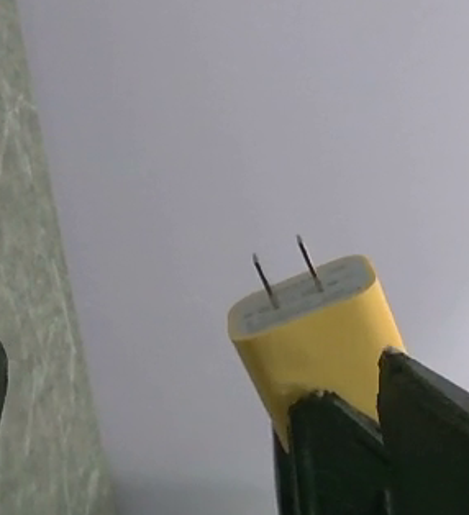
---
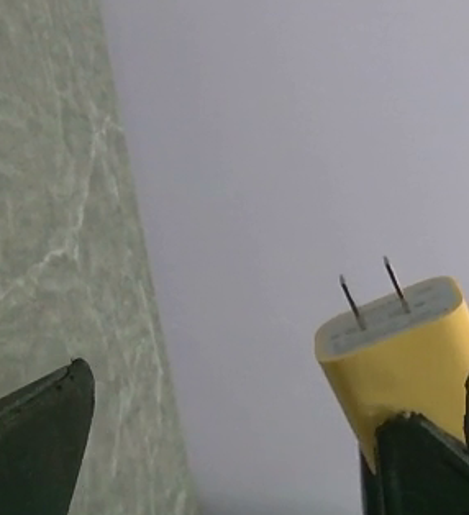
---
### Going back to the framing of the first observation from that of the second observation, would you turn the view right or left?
right

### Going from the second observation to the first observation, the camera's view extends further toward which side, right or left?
right

